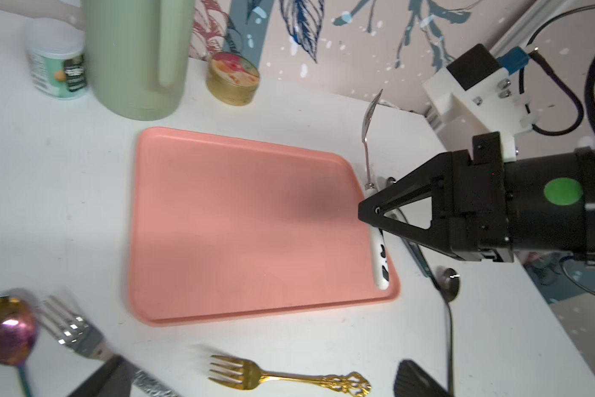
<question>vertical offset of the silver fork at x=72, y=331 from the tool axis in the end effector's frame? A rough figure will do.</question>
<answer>Shift 13 cm down.</answer>
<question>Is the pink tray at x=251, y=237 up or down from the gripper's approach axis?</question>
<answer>Move down.</answer>
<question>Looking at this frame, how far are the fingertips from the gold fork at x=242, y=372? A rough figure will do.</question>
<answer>24 cm, roughly.</answer>
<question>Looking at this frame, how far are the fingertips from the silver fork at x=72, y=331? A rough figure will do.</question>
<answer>26 cm, roughly.</answer>
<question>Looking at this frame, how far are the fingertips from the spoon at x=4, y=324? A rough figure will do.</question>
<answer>26 cm, roughly.</answer>
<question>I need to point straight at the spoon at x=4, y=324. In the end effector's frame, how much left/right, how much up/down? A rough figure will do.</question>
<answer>It's 22 cm left and 10 cm down.</answer>
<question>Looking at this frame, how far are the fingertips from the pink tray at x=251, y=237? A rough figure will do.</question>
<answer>30 cm, roughly.</answer>
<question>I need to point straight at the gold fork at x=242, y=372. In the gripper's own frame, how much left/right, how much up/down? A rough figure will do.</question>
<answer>Shift 2 cm left and 19 cm down.</answer>
